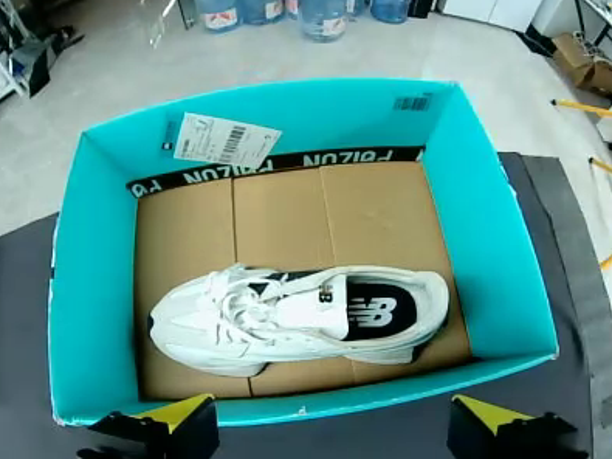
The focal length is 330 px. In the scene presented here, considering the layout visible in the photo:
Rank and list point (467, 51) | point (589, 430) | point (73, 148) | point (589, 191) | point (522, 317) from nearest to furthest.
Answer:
point (522, 317)
point (589, 430)
point (589, 191)
point (73, 148)
point (467, 51)

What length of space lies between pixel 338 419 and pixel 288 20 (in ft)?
7.662

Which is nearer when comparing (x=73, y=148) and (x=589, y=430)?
(x=589, y=430)

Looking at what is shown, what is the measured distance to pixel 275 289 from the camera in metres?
0.274

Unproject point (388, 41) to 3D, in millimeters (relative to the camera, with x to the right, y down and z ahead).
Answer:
(491, -1250, 1825)

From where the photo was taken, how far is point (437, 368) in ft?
1.016

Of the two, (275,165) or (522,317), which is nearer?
(522,317)

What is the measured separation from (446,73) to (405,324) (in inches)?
74.95

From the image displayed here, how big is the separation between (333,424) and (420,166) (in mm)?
343

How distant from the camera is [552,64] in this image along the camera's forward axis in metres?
1.897

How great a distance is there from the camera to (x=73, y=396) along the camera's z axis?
0.196 m

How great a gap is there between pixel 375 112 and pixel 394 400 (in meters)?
0.284

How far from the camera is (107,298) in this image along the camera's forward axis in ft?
0.976

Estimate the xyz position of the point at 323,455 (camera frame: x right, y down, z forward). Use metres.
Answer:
(0.014, 0.236, 0.283)

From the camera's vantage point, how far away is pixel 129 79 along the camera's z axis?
1754mm

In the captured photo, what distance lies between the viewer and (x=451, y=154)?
335 millimetres

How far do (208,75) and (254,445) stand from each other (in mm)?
1878

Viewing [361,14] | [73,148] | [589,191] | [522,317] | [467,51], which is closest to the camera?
[522,317]

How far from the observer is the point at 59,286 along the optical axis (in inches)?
8.69

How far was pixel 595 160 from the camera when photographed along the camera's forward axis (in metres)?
1.358

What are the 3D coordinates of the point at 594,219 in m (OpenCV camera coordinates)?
(1.523, -0.133, 1.242)

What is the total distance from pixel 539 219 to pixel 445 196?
0.617 ft

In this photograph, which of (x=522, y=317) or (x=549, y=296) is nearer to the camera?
(x=522, y=317)
